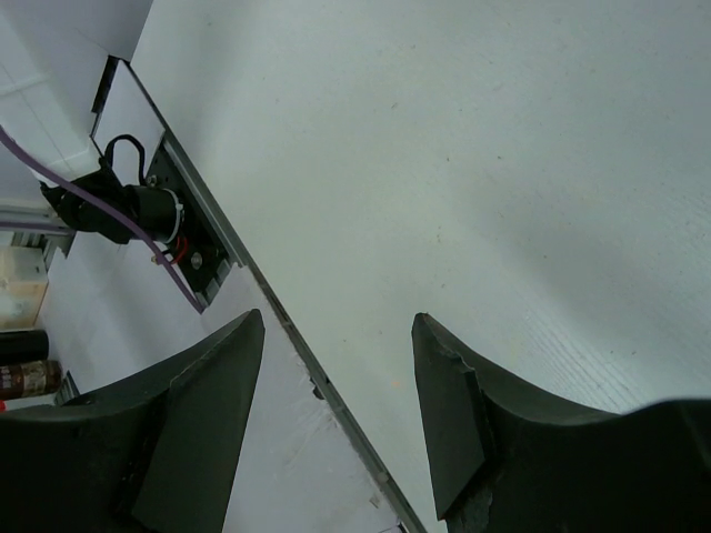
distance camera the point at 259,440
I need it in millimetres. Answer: 435
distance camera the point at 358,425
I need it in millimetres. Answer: 355
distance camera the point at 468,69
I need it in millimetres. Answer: 298
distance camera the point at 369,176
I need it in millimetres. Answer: 352
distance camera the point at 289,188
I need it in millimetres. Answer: 412
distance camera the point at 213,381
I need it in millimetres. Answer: 98
